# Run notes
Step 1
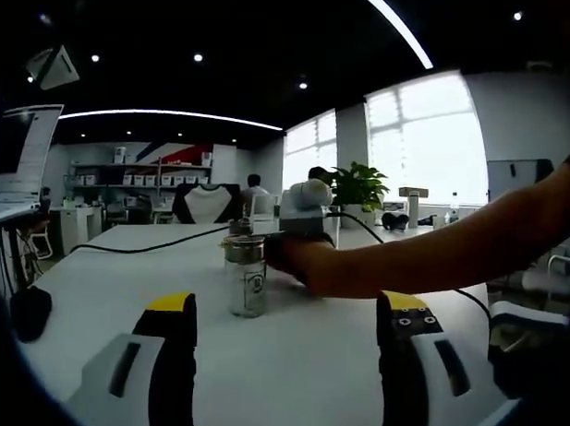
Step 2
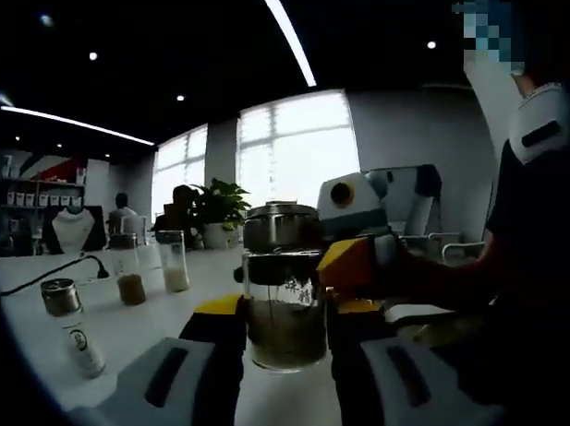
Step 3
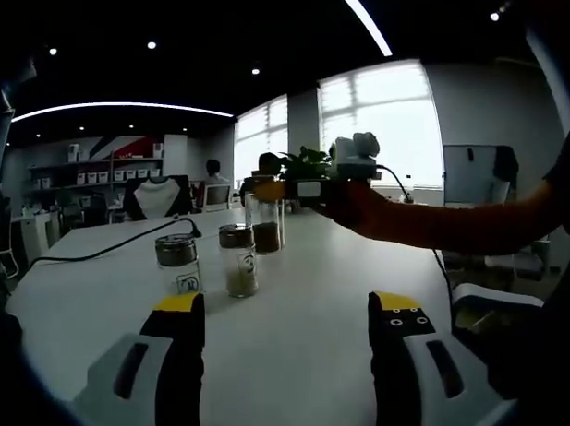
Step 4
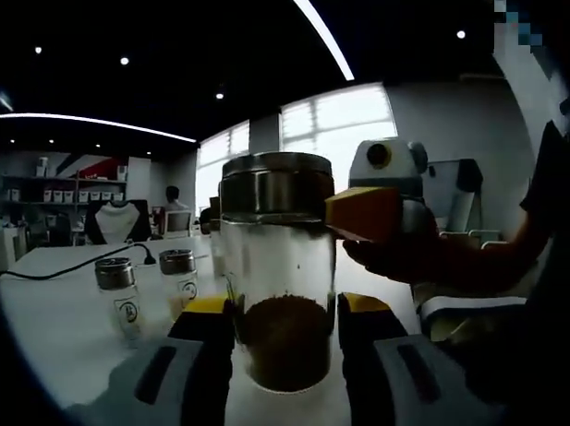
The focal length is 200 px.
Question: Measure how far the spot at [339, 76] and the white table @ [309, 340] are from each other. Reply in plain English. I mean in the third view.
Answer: The real-world distance between the spot at [339, 76] and the white table @ [309, 340] is approximately 3206 mm.

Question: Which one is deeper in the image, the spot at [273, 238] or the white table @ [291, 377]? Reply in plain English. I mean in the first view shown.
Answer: As for the white table @ [291, 377] and the spot at [273, 238], the farther away is the spot at [273, 238].

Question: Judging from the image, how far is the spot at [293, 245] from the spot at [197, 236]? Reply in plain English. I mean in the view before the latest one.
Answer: The distance from the spot at [293, 245] to the spot at [197, 236] is 275 mm.

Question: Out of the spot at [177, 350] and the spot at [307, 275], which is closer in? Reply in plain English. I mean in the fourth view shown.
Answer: Between the spot at [307, 275] and the spot at [177, 350], the nearer to the camera turns out to be the spot at [177, 350].

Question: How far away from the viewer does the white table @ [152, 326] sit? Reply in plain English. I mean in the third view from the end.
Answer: From where the picture was taken, the white table @ [152, 326] is about 180 mm away.

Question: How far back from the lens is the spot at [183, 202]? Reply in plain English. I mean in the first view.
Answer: The range from the camera to the spot at [183, 202] is 1124 mm.

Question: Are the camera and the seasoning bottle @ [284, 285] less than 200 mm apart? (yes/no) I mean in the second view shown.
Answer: yes

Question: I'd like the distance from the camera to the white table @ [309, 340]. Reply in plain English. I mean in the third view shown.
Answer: The distance from the camera to the white table @ [309, 340] comes out to 147 mm.

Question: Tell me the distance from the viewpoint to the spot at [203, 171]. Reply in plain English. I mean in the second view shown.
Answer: From where the picture was taken, the spot at [203, 171] is about 3034 mm away.

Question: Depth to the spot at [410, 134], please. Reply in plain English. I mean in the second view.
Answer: Relative to the camera, the spot at [410, 134] sits at a depth of 1896 mm.

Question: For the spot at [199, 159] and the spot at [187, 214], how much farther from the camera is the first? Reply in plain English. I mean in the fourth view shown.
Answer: The camera's distance to the spot at [199, 159] is greater than its distance to the spot at [187, 214] by 1514 mm.

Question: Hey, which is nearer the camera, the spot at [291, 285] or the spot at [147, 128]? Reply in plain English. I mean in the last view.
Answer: The nearer to the camera, of the spot at [291, 285] and the spot at [147, 128], is the spot at [291, 285].

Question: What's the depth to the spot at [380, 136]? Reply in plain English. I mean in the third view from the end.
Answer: From where the picture was taken, the spot at [380, 136] is about 2062 mm away.

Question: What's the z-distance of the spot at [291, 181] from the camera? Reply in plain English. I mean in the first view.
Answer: In camera coordinates, the spot at [291, 181] has a depth of 4268 mm.

